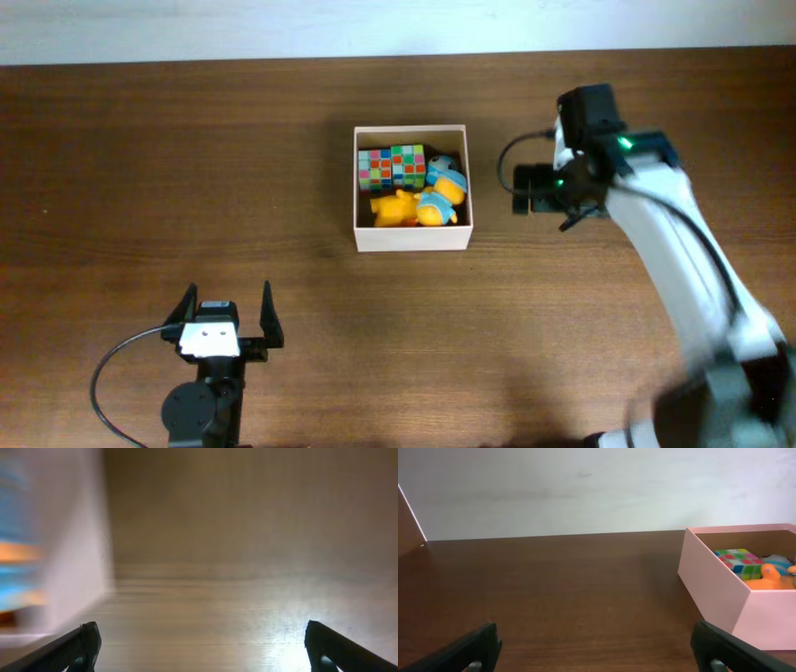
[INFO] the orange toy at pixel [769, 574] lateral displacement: right: 25.1 centimeters
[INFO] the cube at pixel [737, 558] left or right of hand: right
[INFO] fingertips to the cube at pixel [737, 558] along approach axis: 24.6 centimeters
